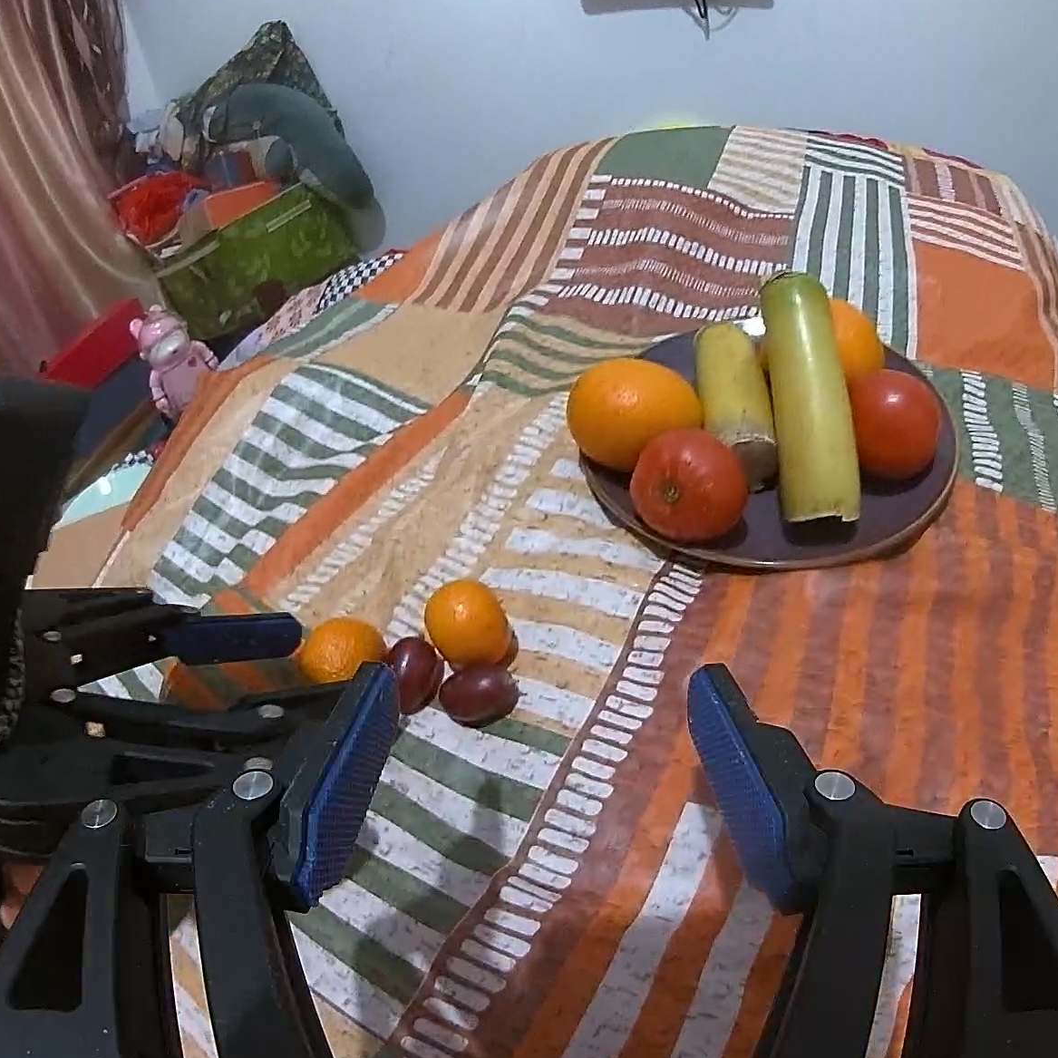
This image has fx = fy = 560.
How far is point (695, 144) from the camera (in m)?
0.454
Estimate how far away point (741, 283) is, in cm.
38.2
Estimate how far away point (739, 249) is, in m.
0.398
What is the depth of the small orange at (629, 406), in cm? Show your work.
True size ≈ 5.7 cm
Endpoints: (575, 441), (680, 375)
Size in pixels = √((680 - 575)² + (441 - 375)²) = 124 px
Depth = focal length × true size / size in pixels = 560 × 5.7 / 124 = 25.7 cm
